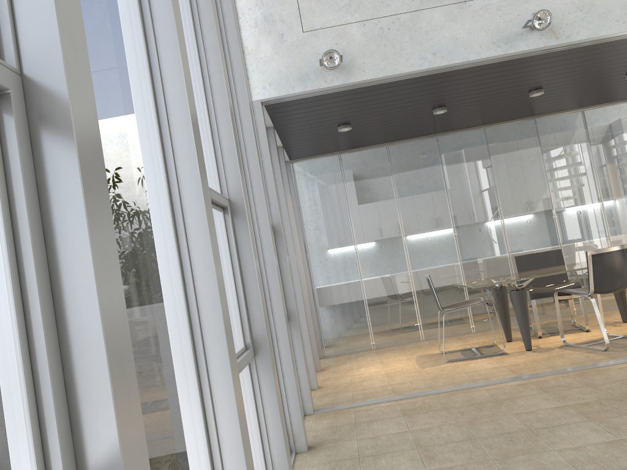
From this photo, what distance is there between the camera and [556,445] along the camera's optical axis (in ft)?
9.76

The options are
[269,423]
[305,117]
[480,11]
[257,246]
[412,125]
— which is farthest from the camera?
[412,125]

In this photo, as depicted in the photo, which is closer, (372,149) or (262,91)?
(262,91)

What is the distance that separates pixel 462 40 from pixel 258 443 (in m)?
3.67

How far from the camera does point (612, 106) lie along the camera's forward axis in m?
7.26

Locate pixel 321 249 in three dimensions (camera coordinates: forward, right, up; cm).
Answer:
(735, 10, -20)

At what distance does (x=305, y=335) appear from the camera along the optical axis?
215 inches

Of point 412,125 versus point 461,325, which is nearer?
point 412,125

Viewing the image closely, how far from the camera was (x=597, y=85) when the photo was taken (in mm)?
6203

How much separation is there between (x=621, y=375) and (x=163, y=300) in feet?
12.5

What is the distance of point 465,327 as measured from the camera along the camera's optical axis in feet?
23.5

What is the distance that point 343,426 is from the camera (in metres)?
4.01

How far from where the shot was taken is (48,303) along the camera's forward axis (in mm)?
924

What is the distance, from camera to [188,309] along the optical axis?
184cm

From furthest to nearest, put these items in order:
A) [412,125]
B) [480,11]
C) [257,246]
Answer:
[412,125], [480,11], [257,246]

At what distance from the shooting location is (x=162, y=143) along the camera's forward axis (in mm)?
1875

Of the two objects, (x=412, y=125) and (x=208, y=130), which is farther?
(x=412, y=125)

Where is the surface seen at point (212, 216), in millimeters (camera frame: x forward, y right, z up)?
(1960, -363, 65)

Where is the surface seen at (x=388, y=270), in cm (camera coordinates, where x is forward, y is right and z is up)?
(728, 101, -47)

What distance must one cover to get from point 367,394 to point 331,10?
3.39m

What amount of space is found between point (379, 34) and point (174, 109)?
10.6ft

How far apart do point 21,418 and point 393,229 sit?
6.66 meters

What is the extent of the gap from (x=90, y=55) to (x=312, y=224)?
6029mm
